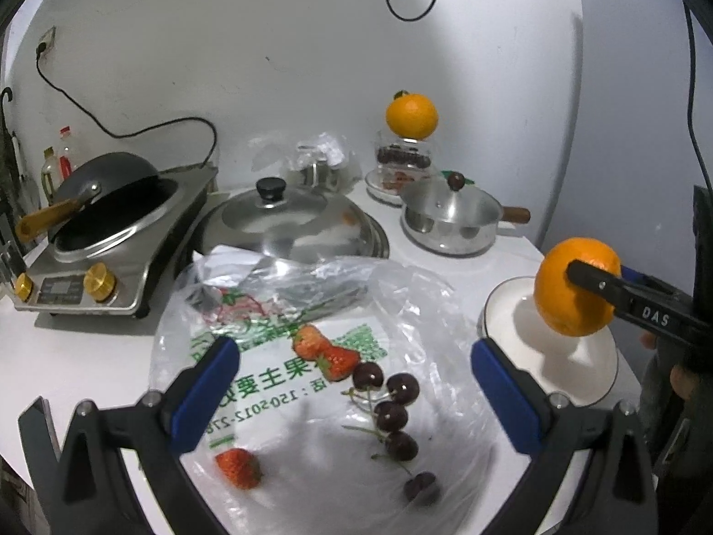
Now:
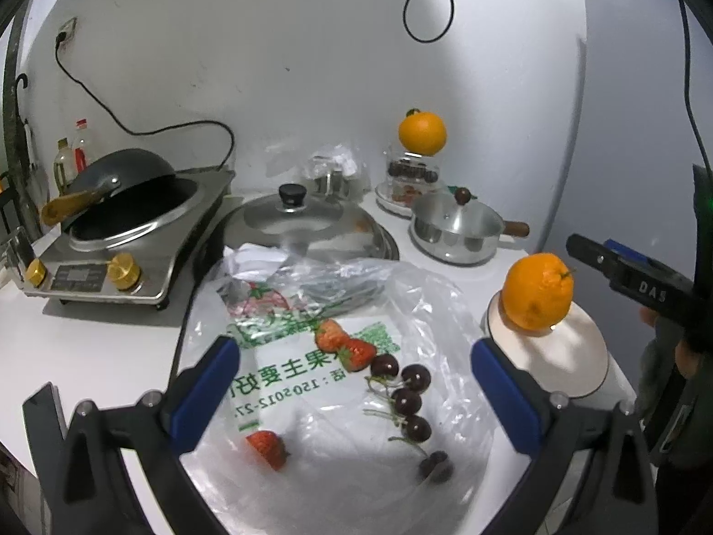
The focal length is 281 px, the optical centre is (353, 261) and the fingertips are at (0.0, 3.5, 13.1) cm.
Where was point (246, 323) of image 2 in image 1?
[221, 331]
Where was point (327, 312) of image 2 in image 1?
[308, 315]
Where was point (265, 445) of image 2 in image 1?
[236, 465]
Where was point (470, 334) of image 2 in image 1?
[461, 339]
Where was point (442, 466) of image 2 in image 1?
[428, 490]
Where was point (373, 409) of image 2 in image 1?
[353, 425]
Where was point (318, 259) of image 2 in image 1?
[298, 258]
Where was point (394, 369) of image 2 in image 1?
[378, 379]
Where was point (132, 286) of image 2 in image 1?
[108, 297]
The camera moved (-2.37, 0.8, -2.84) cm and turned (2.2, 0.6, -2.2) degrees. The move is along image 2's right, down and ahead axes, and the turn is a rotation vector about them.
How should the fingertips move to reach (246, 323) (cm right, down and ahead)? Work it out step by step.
Match in image 1: (221, 331)
Lens distortion: too large to triangulate
Depth ≈ 28.0 cm
Right of the camera ≈ -11.4 cm
Down from the camera ≈ 6.6 cm
Offset = (right, down, depth) − fingertips = (-11.4, 6.6, 28.0) − (0.0, 3.5, 13.1) = (-11.4, 3.1, 14.9) cm
Between the fingers? no
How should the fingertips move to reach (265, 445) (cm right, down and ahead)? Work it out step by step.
Match in image 1: (236, 465)
Lens distortion: too large to triangulate
Depth ≈ 16.6 cm
Right of the camera ≈ -6.4 cm
Down from the camera ≈ 13.4 cm
Offset = (right, down, depth) − fingertips = (-6.4, 13.4, 16.6) − (0.0, 3.5, 13.1) = (-6.4, 9.9, 3.5) cm
Between the fingers? no
